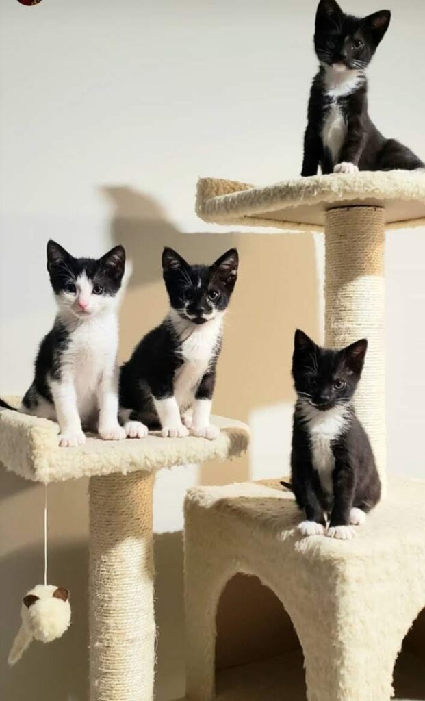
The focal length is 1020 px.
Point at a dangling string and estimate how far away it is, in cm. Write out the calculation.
Position in the image: (46, 534)
Endpoints: (45, 586), (46, 485)
Span in pixels = √((46 - 45)² + (586 - 485)²) = 101 px
Physical span ≈ 12.8 cm
Distance = focal length × physical span / span in pixels = 1020 × 12.8 / 101 = 129.3 cm
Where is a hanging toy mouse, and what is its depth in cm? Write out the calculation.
Position in the image: (41, 618)
Endpoints: (10, 665), (62, 587)
Span in pixels = √((62 - 10)² + (665 - 587)²) = 94 px
Physical span ≈ 10.6 cm
Distance = focal length × physical span / span in pixels = 1020 × 10.6 / 94 = 115.0 cm
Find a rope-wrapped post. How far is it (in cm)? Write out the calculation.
Position in the image: (358, 305)
Endpoints: (348, 207), (384, 485)
Span in pixels = √((384 - 348)² + (485 - 207)²) = 280 px
Physical span ≈ 35.8 cm
Distance = focal length × physical span / span in pixels = 1020 × 35.8 / 280 = 130.4 cm
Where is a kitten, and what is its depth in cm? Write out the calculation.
Position in the image: (330, 439)
Endpoints: (323, 348), (337, 537)
Span in pixels = √((337 - 323)² + (537 - 348)²) = 190 px
Physical span ≈ 21.7 cm
Distance = focal length × physical span / span in pixels = 1020 × 21.7 / 190 = 116.5 cm
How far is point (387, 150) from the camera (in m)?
1.297
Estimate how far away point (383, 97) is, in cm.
164.1
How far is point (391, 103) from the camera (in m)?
1.646
